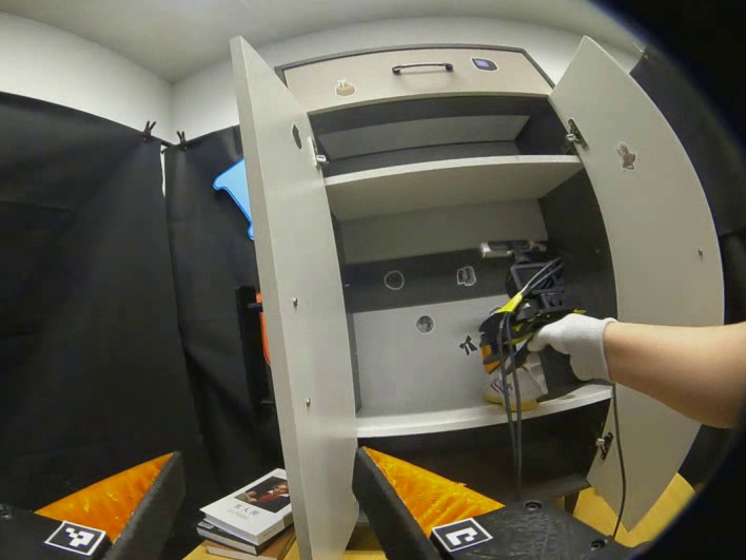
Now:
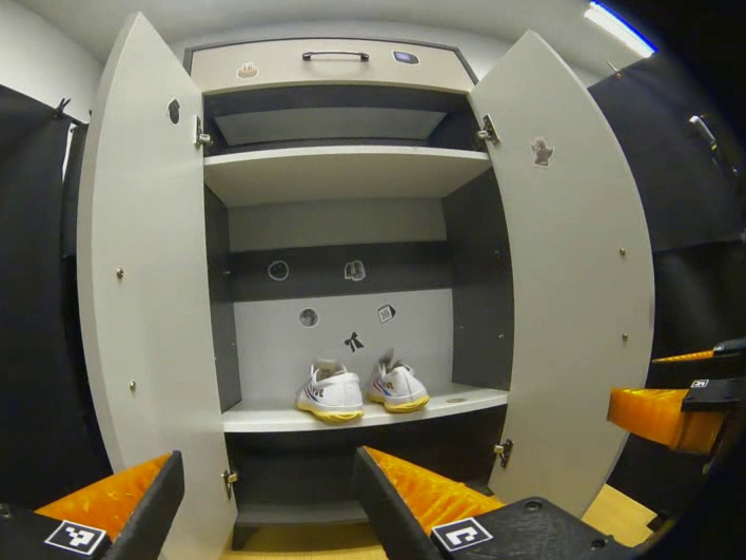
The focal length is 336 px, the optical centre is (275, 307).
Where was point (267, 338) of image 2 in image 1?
[387, 345]
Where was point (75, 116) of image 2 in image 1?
[163, 138]
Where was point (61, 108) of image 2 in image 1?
[148, 130]
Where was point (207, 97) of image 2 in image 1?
[311, 117]
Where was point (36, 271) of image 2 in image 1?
[147, 291]
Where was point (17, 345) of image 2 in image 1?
[134, 363]
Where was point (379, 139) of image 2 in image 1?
[472, 143]
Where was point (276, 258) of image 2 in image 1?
[394, 269]
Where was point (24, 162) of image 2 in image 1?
[118, 187]
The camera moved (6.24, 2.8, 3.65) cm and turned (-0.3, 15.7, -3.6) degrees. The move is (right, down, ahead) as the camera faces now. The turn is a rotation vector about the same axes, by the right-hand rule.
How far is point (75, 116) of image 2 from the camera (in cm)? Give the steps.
In image 1: (163, 138)
Lens distortion: too large to triangulate
Estimated depth: about 90.9 cm
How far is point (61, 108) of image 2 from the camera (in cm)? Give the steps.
In image 1: (148, 130)
Lens distortion: too large to triangulate
Estimated depth: about 80.7 cm
